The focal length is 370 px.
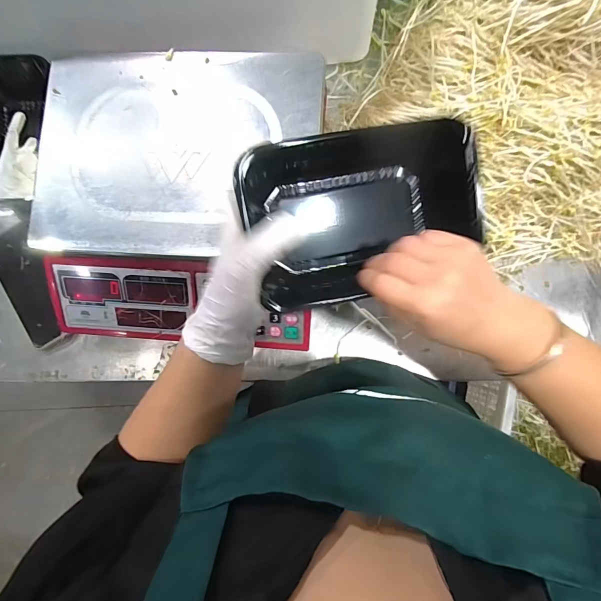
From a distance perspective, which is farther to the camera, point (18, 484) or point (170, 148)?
point (18, 484)

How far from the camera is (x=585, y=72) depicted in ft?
1.307

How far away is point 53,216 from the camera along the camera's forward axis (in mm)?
379

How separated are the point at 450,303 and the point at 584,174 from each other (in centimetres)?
30.1

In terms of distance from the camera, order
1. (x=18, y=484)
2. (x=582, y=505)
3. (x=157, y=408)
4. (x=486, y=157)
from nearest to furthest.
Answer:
(x=582, y=505) → (x=157, y=408) → (x=486, y=157) → (x=18, y=484)

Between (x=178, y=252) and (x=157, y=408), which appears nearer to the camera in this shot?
(x=157, y=408)

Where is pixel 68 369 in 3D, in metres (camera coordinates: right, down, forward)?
(-0.292, 0.087, 0.472)

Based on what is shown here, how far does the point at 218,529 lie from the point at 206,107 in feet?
1.220

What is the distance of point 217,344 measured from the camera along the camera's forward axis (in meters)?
0.278

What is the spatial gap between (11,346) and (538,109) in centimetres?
67.5

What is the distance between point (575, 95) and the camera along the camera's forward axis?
394 mm

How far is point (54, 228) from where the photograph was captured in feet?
1.245

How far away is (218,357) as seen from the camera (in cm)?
28.3

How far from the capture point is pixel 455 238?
259 millimetres

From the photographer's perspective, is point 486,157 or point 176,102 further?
point 486,157

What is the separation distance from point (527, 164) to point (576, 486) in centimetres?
33.2

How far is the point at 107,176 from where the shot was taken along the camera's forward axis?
1.265 ft

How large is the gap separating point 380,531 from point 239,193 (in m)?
0.227

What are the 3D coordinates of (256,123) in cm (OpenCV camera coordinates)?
(-4.5, -18.0, 38.1)

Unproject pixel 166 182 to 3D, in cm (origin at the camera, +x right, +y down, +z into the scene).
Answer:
(-13.4, -11.9, 37.6)

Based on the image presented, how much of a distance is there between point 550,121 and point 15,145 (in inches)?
25.02

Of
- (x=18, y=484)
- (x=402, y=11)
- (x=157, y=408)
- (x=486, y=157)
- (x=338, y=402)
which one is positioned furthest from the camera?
(x=18, y=484)

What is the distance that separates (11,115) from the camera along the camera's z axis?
49.0 cm
